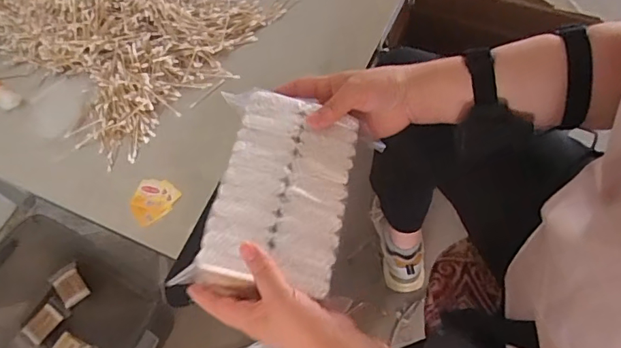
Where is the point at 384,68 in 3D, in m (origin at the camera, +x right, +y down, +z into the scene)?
(0.075, -0.107, 0.496)

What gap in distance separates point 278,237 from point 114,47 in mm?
525

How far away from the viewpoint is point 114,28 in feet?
2.557

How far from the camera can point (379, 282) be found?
106.5 cm

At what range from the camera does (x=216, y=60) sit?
793mm

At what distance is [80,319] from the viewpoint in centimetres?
105.6

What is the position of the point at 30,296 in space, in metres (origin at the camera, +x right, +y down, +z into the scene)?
(-0.605, 0.264, 1.056)

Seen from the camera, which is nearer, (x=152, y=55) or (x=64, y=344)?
(x=152, y=55)

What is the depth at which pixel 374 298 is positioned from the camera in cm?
104.6

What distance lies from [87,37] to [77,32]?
0.65 inches

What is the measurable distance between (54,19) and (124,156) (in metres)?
0.257

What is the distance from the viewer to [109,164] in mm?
724

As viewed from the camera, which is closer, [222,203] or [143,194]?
[222,203]

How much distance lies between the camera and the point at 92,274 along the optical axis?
1097 mm

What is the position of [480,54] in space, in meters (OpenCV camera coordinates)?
(0.168, -0.119, 0.484)

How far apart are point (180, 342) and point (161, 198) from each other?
0.487 meters

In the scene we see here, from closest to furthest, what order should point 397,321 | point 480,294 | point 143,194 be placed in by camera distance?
1. point 480,294
2. point 143,194
3. point 397,321

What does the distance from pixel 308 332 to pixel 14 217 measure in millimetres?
1052

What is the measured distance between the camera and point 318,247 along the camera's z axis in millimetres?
428

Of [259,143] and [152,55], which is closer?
[259,143]

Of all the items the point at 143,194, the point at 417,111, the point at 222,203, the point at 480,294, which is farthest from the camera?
the point at 143,194

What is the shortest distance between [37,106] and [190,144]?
0.285 m

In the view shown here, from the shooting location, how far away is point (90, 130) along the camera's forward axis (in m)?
0.749
